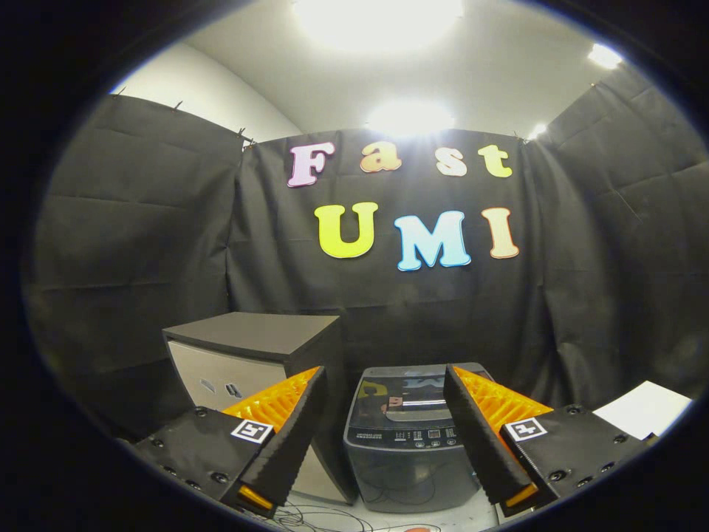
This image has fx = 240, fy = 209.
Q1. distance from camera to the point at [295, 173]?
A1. 1.275 metres.

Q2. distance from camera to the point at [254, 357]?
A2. 0.362 metres.

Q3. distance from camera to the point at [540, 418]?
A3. 0.052 metres.

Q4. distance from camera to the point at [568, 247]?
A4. 0.803 metres.

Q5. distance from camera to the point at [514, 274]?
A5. 1.013 metres.

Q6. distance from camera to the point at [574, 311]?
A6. 0.730 metres.

